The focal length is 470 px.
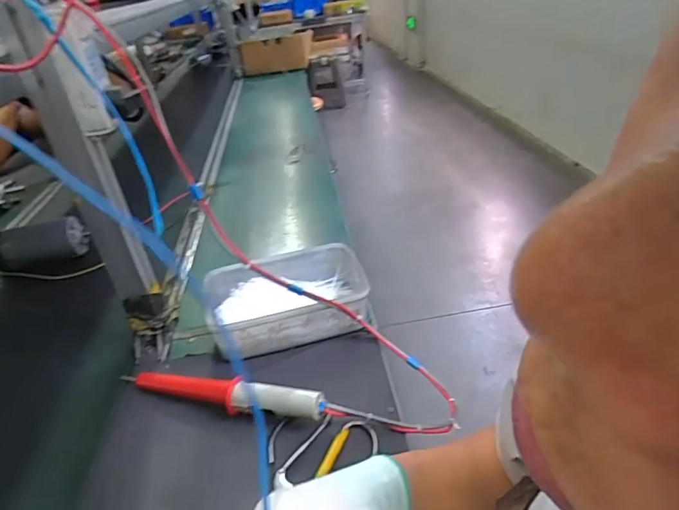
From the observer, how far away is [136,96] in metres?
0.523

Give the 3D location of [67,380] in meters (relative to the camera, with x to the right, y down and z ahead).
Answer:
(-0.382, 0.176, 0.656)

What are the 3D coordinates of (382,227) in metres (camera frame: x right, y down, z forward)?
(0.217, -0.137, 2.341)

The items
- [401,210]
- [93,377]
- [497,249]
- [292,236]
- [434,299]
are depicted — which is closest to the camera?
[93,377]

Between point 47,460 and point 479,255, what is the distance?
1.917 meters

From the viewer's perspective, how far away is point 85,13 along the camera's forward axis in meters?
0.485

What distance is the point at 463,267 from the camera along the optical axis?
2.091m

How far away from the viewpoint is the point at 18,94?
0.501 m

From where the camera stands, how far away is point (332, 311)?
624 millimetres

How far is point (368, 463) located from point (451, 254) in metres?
1.889

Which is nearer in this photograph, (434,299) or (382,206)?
(434,299)

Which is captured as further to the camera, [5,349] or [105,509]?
[5,349]

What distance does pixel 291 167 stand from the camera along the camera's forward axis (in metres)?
1.256

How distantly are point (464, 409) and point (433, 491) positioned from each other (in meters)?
1.173

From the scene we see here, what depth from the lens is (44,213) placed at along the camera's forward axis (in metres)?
1.278

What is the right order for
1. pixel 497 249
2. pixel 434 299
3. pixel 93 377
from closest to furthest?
pixel 93 377
pixel 434 299
pixel 497 249

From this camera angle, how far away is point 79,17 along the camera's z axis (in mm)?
478

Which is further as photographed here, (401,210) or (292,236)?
(401,210)

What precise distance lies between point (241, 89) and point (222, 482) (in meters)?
2.016

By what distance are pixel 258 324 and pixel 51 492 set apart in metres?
0.283

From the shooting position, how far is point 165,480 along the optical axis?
506mm

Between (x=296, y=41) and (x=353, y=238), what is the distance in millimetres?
1213

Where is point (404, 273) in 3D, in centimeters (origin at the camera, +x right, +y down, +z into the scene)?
(28.4, 8.1, 205.7)
